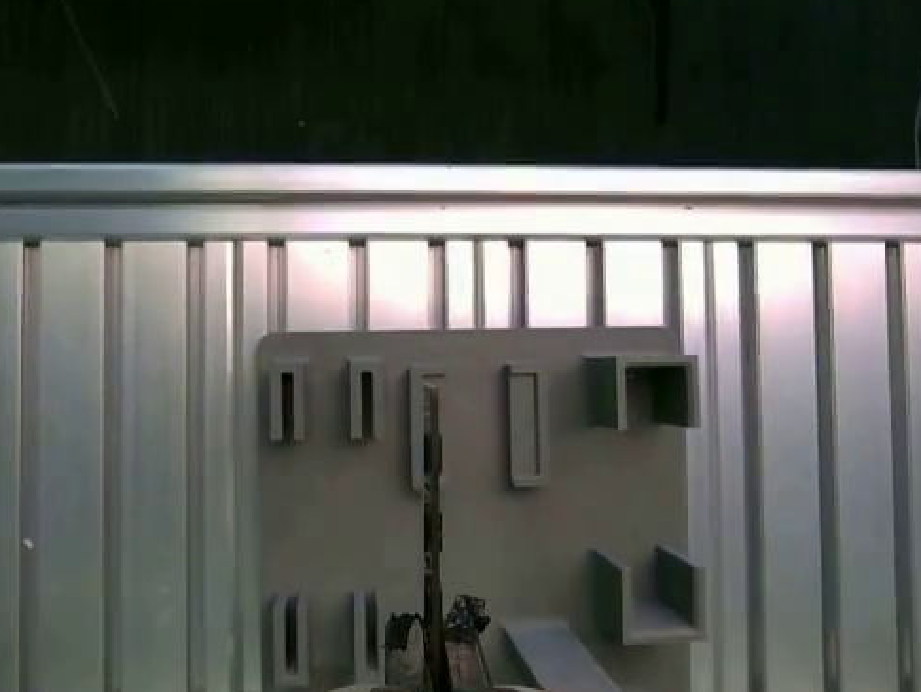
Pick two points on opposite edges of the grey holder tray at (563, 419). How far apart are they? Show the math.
Actual size ≈ 20.4 cm
Edge pixels: (264, 524), (685, 517)
Size in the image = √((685 - 264)² + (524 - 517)²) = 421 px
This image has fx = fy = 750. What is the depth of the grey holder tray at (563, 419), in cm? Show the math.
Depth = focal length × actual size / size in the image = 750 × 20.4 / 421 = 36.3 cm
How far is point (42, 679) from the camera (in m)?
0.354
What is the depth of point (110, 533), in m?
0.358
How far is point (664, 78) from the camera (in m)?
1.186
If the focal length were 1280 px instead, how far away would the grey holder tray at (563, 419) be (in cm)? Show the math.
Depth = focal length × actual size / size in the image = 1280 × 20.4 / 421 = 62.0 cm
